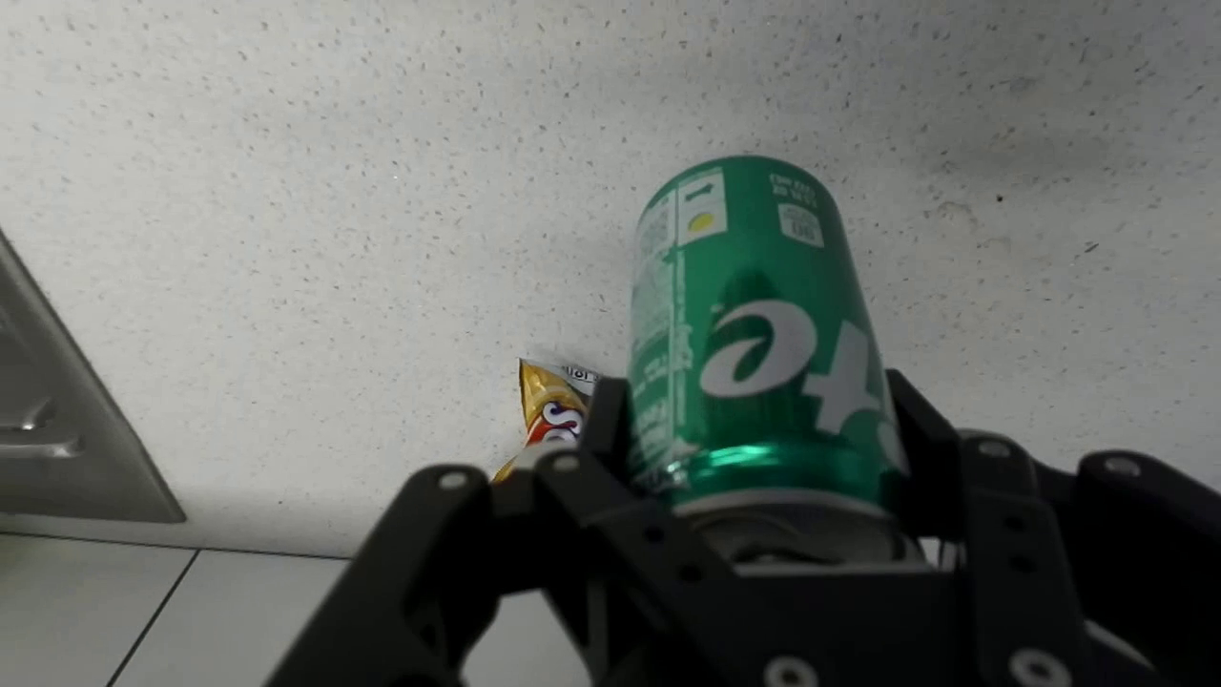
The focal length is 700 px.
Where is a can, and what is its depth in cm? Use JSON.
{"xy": [765, 435], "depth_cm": 12.4}
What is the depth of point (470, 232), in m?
0.372
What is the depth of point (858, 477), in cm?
12.3
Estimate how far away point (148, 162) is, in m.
0.364
